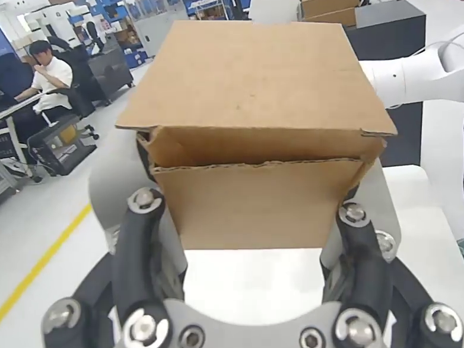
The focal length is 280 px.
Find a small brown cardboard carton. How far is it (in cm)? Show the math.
Location: (257, 126)
Endpoints: (137, 134), (387, 134)
Apparent size = 387 − 137 = 250 px
Real size ≈ 7.5 cm
Depth = focal length × real size / apparent size = 280 × 7.5 / 250 = 8.4 cm
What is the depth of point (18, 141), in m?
2.601
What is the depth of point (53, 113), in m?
2.947
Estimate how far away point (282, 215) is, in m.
0.113
